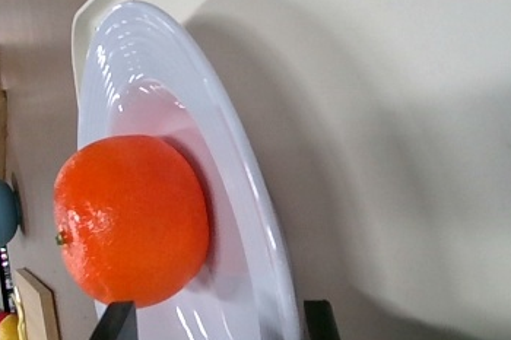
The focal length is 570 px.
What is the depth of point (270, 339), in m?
0.154
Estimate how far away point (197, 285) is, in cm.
26.9
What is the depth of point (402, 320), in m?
0.154
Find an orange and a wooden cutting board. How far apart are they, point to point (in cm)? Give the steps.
Orange: pixel (130, 207), depth ≈ 22.2 cm
Wooden cutting board: pixel (37, 298), depth ≈ 77.2 cm
Difference across the image ≈ 32.7 cm
Depth difference = 77.2 − 22.2 = 55.0 cm
Straight-line distance = √(difference across the image² + depth difference²) = √(32.7² + 55.0²) = 64.0 cm
